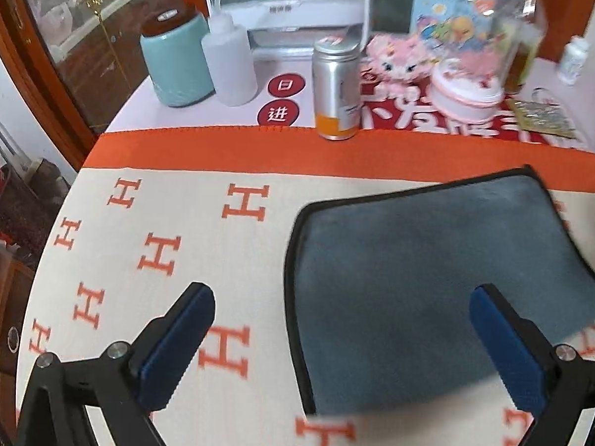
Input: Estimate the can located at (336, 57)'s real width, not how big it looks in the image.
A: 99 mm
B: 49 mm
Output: B: 49 mm
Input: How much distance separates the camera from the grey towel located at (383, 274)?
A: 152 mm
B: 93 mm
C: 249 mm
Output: C: 249 mm
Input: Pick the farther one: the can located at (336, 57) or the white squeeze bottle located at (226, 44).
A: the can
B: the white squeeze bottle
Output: B: the white squeeze bottle
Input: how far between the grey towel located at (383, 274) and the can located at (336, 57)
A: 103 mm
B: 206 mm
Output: B: 206 mm
